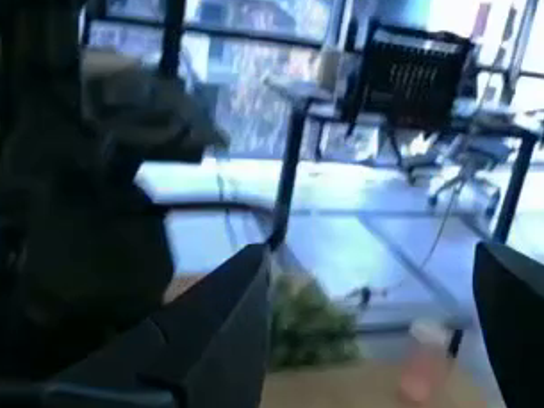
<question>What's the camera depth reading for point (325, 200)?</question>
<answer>roughly 3.6 meters</answer>
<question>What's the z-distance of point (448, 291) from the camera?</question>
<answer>roughly 2.7 meters</answer>
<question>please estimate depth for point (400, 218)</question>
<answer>roughly 3.5 meters</answer>
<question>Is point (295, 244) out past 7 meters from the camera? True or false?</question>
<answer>false</answer>
